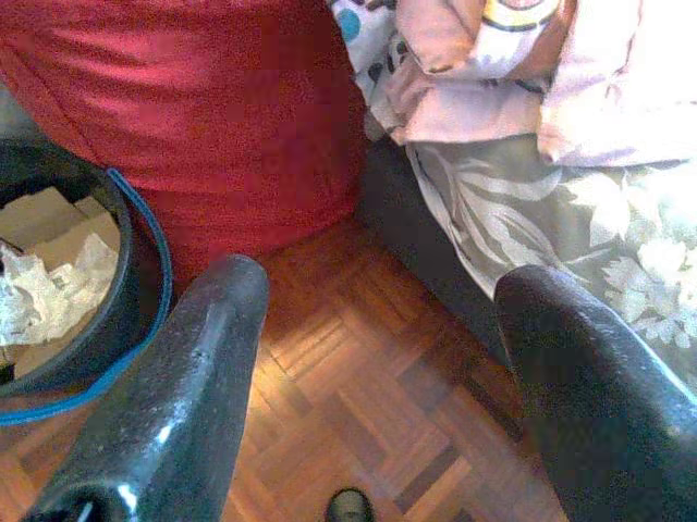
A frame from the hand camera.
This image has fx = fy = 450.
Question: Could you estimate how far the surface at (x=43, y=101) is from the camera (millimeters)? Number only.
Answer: 401

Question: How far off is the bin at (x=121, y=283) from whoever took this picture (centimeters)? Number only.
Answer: 42.9

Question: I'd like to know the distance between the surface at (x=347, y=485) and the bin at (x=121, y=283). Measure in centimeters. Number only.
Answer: 43.2

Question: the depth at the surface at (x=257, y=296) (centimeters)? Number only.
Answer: 9.3

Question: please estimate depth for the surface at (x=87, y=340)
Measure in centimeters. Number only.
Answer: 42.2

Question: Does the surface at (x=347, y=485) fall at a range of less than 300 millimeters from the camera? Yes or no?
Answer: No.

